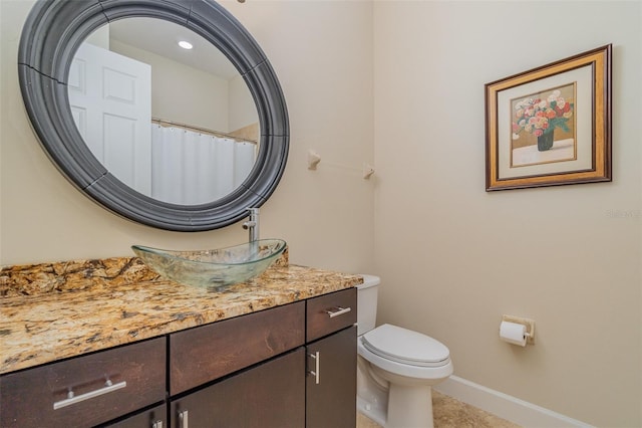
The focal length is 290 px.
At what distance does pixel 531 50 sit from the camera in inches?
60.6

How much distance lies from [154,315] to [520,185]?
1.74 m

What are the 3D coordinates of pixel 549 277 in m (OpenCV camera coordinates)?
(1.16, 0.32, 1.48)

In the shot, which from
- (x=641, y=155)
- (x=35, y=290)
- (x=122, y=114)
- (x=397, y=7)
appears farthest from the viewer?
(x=397, y=7)

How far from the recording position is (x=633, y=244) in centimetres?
128

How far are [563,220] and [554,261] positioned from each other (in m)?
0.21

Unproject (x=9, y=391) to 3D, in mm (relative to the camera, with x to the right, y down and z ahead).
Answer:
(-502, 285, 467)

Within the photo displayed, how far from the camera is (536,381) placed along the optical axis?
1508mm

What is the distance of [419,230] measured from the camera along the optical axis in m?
1.94

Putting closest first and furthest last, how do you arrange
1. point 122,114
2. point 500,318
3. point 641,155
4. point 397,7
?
point 122,114, point 641,155, point 500,318, point 397,7

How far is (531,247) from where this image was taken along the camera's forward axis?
153 cm

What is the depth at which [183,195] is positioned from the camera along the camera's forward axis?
46.7 inches

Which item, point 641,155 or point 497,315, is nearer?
point 641,155

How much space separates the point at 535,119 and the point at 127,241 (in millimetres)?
1966

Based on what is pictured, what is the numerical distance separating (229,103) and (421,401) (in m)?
1.70

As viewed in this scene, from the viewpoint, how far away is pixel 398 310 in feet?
6.68

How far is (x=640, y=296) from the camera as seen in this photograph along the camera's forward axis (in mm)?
1258

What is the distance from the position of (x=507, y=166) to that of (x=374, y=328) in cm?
120

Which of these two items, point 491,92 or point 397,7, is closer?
point 491,92

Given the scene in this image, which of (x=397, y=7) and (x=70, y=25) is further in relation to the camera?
(x=397, y=7)

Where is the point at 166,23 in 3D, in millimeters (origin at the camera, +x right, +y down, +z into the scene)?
(-615, -754, 1150)

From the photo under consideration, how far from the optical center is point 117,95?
103cm

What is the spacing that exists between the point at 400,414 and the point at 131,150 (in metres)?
1.70
